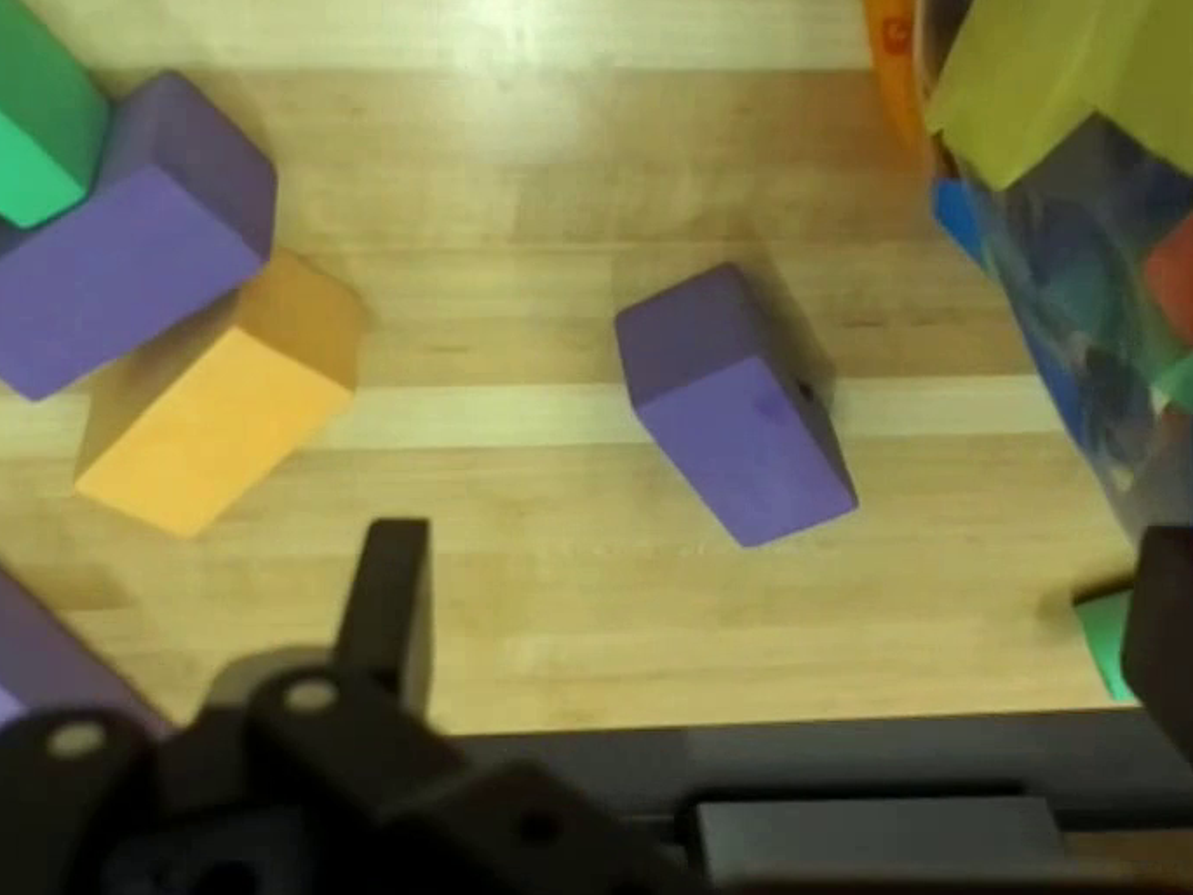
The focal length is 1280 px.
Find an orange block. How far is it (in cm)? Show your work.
Pixel: (235, 387)
Endpoints: (94, 501), (349, 287)
Size in the image = sqrt((349 - 94)**2 + (501 - 287)**2) = 333 px
Real size ~ 9.1 cm
Distance = focal length * real size / size in the image = 1280 * 9.1 / 333 = 35.0 cm
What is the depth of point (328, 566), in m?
0.44
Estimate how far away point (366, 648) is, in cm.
12.4
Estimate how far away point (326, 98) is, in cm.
30.9
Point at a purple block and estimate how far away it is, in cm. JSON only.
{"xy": [49, 295], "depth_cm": 29.5}
